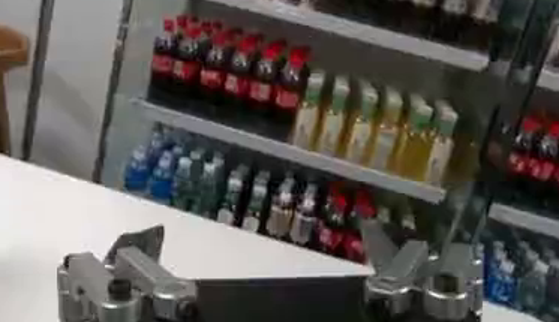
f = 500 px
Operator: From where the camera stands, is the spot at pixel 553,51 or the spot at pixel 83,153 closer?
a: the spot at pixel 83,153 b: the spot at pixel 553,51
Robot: b
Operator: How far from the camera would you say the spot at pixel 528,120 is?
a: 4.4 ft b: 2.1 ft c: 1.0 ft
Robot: a
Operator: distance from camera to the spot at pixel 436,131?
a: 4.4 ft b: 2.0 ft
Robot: a
